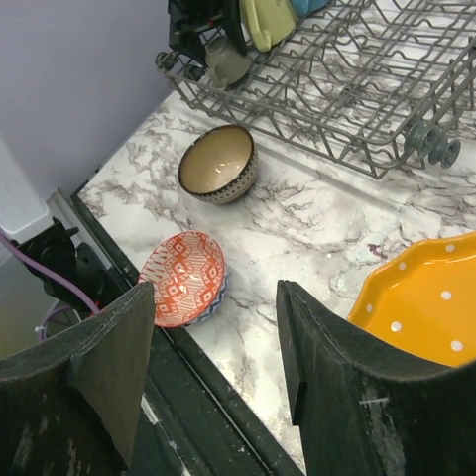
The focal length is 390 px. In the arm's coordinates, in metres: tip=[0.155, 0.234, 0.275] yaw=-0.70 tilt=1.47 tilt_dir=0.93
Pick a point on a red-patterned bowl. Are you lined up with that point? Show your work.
Red-patterned bowl: pixel (185, 268)
Where the gripper would land, going straight down: (360, 407)
Error right in the image ≈ -0.181 m
Error up in the image ≈ 0.178 m
Image right, in the arm's axes = (cos(yaw), sin(yaw)) = (cos(-0.70), sin(-0.70)) = (0.765, -0.644)
Image up, in the arm's axes = (-sin(yaw), cos(yaw)) = (0.644, 0.765)
Move = error right × image right + error up × image up = -0.181 × (0.765, -0.644) + 0.178 × (0.644, 0.765) = (-0.024, 0.253) m
Target = tip + move = (0.155, 0.234) + (-0.024, 0.253) = (0.131, 0.487) m
Distance to move = √((-0.024)² + 0.253²) = 0.254 m
Lined up (within 0.02 m)? 0.254 ≥ 0.02, so no
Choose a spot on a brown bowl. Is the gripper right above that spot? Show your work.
Brown bowl: pixel (219, 164)
Where the gripper would land, going straight down: (360, 407)
Error right in the image ≈ -0.130 m
Error up in the image ≈ 0.330 m
Image right, in the arm's axes = (cos(yaw), sin(yaw)) = (cos(-0.70), sin(-0.70)) = (0.765, -0.644)
Image up, in the arm's axes = (-sin(yaw), cos(yaw)) = (0.644, 0.765)
Move = error right × image right + error up × image up = -0.130 × (0.765, -0.644) + 0.330 × (0.644, 0.765) = (0.113, 0.336) m
Target = tip + move = (0.155, 0.234) + (0.113, 0.336) = (0.268, 0.570) m
Distance to move = √(0.113² + 0.336²) = 0.354 m
Lined up (within 0.02 m)? 0.354 ≥ 0.02, so no
